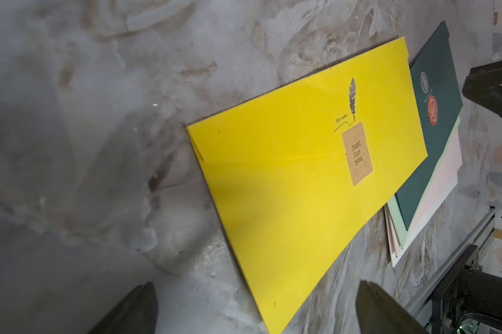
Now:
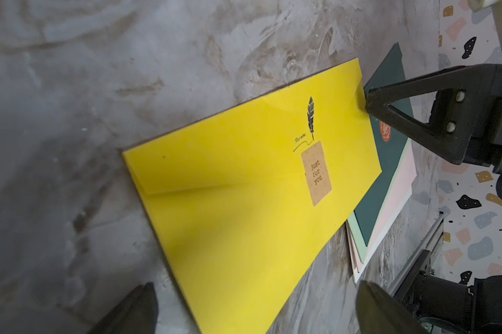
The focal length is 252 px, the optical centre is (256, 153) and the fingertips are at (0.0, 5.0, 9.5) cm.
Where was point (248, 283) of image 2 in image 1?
[290, 253]
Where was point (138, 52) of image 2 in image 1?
[197, 38]
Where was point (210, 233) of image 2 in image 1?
[257, 203]
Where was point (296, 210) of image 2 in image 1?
[336, 189]
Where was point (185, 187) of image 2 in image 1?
[236, 160]
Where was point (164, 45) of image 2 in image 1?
[218, 31]
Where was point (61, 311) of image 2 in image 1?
[140, 255]
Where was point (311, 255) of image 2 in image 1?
[349, 234]
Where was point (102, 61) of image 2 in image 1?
[169, 46]
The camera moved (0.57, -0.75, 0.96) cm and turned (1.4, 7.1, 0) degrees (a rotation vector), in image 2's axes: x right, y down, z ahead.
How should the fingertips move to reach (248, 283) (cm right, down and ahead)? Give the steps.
Same point in image 1: (290, 253)
Lens distortion: small, but non-square pixels can throw off triangulation
Depth by eye: about 13.2 cm
Right of the camera: about -0.4 cm
Down from the camera: about 6.4 cm
Offset = (right, down, depth) - fingertips = (-0.4, 6.4, 13.2) - (0.0, 5.0, 9.5) = (-0.4, 1.4, 3.7) cm
If I closed now, would that point be between the fingertips? no
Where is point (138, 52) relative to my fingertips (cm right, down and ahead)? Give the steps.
Same point in image 1: (197, 38)
Lens distortion: small
Corrected for the turn = (197, 38) rotated by (-1.4, -7.1, 0) degrees = (164, 41)
Shift in x = 164 - 138 = 26 px
Pixels from centre = 164 - 256 = -92 px
Depth = (focal length * move right - pixels from centre * move ahead) / shift = (252 * 0.57 - (-92) * 0.96) / 26 = (143.64 - (-88.32)) / 26 = 231.96 / 26 = 8.9 cm
Right of the camera: about -4.2 cm
Down from the camera: about -3.4 cm
Offset = (right, down, depth) - fingertips = (-4.2, -3.4, 8.9) - (0.0, 5.0, 9.5) = (-4.2, -8.4, -0.6) cm
If I closed now, would that point be between the fingertips? no
